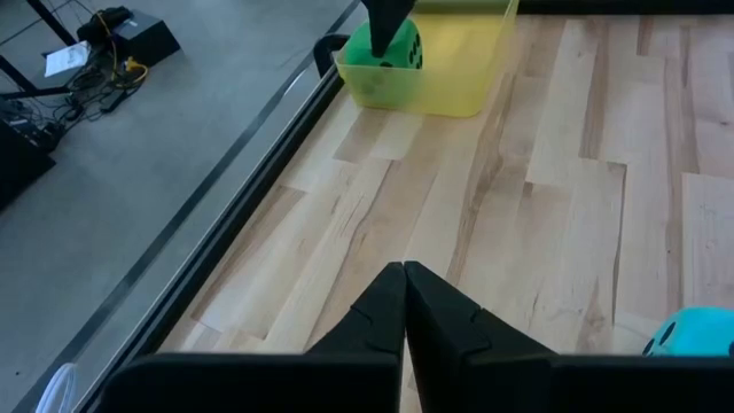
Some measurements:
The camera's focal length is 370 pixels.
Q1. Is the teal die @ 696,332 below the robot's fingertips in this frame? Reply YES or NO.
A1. YES.

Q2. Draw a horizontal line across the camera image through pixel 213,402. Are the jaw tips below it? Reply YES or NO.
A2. NO.

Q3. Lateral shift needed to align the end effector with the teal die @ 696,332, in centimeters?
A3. Just about 16.5 cm right.

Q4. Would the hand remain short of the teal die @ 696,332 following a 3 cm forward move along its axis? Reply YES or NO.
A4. YES

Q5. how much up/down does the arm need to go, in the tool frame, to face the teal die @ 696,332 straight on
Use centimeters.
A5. I'd say 7.4 cm down.

